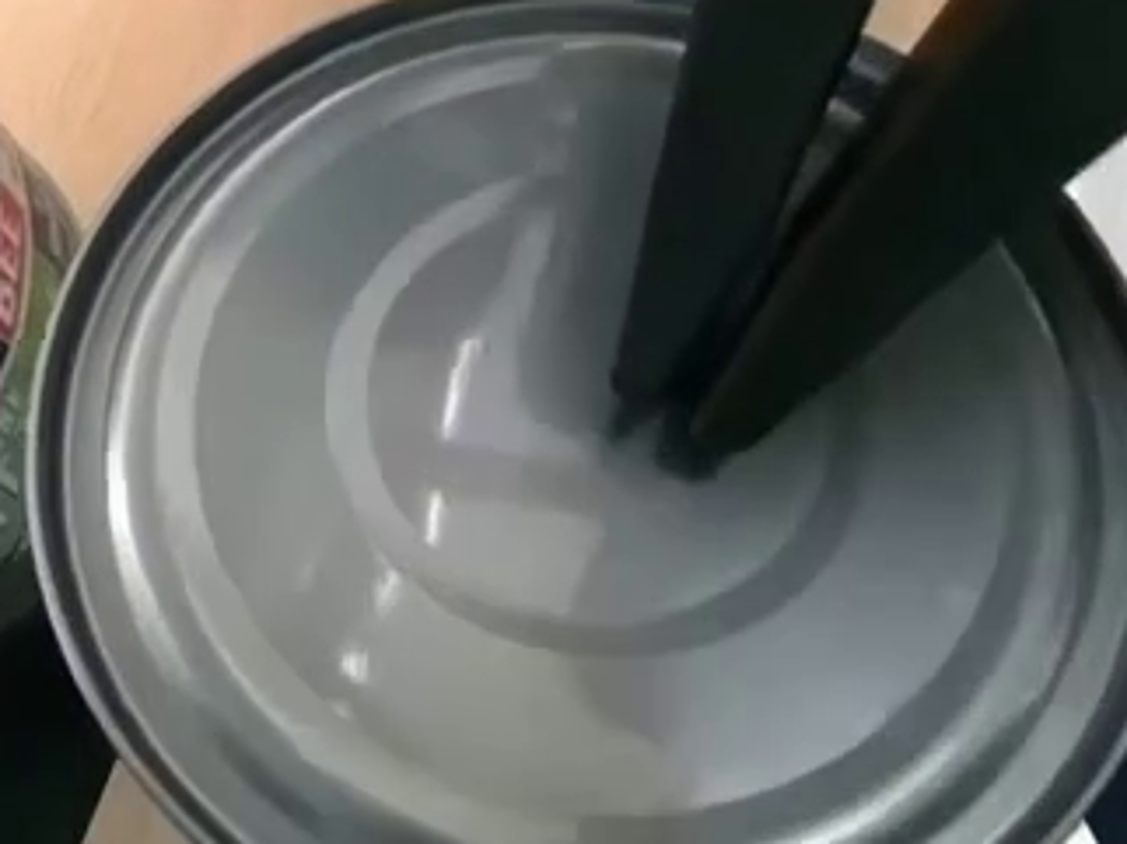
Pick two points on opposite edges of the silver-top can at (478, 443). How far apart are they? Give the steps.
Real span: about 8.5 cm
Opposite edges: (105, 231), (1094, 794)
Span in pixels = sqrt((1094 - 105)^2 + (794 - 231)^2) = 1138 px
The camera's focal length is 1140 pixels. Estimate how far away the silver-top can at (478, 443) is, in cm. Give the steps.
Distance = focal length * real span / span in pixels = 1140 * 8.5 / 1138 = 8.5 cm
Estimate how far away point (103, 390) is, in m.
0.09
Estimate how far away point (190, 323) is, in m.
0.09
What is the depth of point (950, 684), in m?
0.08
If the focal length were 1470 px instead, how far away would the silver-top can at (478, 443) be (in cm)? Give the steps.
Distance = focal length * real span / span in pixels = 1470 * 8.5 / 1138 = 11.0 cm
